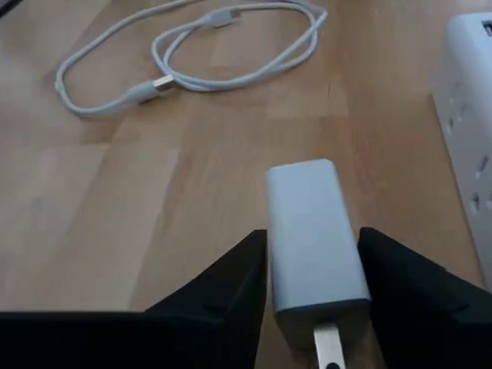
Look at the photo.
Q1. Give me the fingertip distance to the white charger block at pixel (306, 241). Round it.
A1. ~2 centimeters

